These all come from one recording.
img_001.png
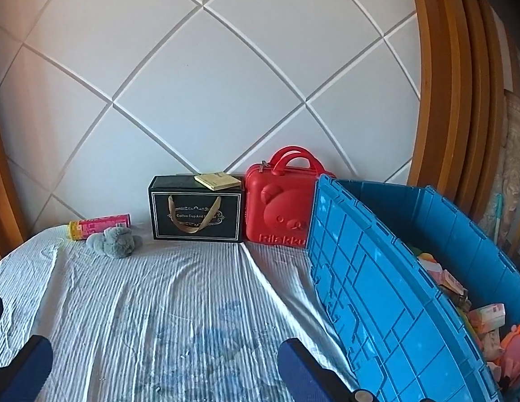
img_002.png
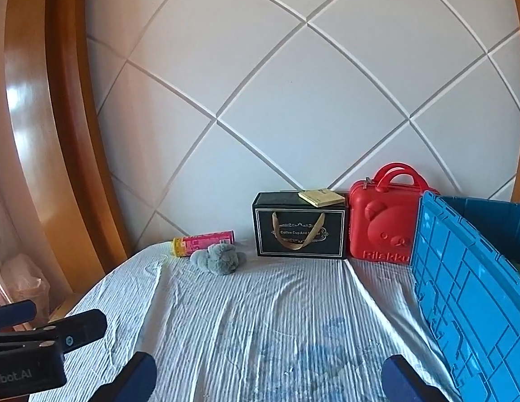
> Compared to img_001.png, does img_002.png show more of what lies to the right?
no
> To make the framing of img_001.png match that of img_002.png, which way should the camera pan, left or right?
left
